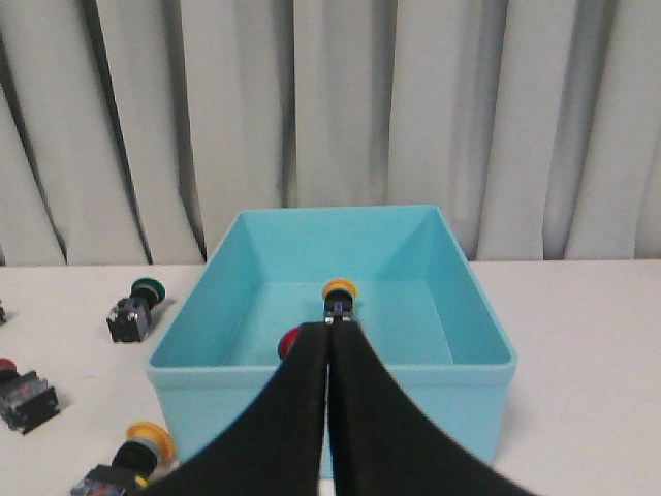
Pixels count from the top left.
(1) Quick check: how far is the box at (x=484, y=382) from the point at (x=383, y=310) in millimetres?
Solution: 258
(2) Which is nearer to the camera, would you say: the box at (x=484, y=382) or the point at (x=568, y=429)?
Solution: box at (x=484, y=382)
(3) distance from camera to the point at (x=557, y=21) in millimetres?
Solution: 531
